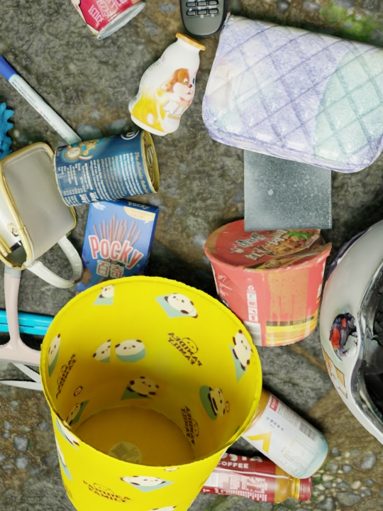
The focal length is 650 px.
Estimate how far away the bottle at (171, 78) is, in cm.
72.8
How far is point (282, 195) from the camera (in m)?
0.725
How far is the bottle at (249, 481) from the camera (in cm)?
87.9
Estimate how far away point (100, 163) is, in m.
0.733
